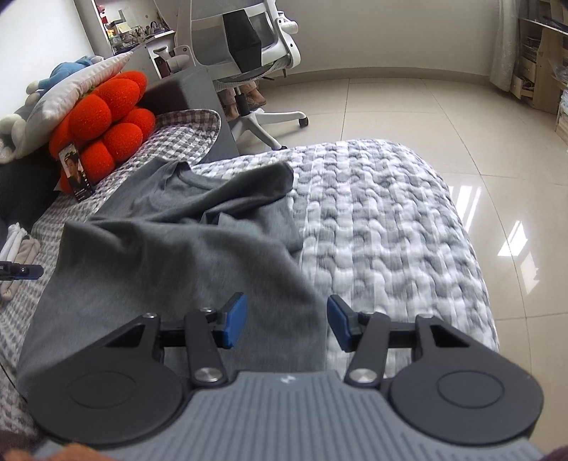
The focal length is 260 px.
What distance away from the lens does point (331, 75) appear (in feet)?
5.651

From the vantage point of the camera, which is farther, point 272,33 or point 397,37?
point 397,37

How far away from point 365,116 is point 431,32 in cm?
103.3

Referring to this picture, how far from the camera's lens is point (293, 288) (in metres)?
0.178

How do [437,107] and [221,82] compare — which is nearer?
[221,82]

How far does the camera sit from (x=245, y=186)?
27.3 cm

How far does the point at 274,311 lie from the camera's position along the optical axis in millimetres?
176

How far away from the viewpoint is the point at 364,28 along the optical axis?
137.6 cm

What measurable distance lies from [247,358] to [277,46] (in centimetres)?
99.1

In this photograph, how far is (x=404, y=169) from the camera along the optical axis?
0.290m

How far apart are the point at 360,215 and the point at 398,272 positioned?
0.074 meters

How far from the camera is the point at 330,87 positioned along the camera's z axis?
63.37 inches

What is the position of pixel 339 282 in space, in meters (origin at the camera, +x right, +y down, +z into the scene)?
(0.043, 0.038, 0.207)

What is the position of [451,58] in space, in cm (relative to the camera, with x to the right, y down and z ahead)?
(121.2, -129.7, 131.5)

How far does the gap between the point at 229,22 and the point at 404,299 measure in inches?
36.24

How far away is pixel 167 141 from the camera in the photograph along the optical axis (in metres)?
0.611

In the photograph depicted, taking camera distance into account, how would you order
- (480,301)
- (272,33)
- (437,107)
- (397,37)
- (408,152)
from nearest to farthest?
1. (480,301)
2. (408,152)
3. (272,33)
4. (437,107)
5. (397,37)
